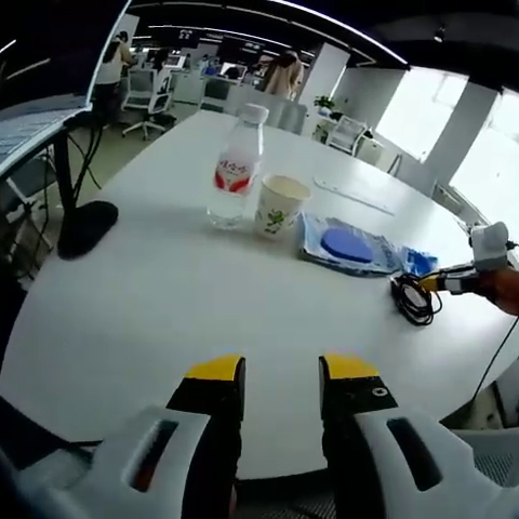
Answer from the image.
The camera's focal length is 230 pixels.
Determine the physical width of the paper cup near (271, 226).
A. 57 mm
B. 29 mm
Answer:
A.
the paper cup near (271, 226) vs the blue disc near (342, 243), which is further away
A. the paper cup
B. the blue disc
Answer:
B.
Check the length of the paper cup near (271, 226).
A. 94 mm
B. 50 mm
Answer:
A.
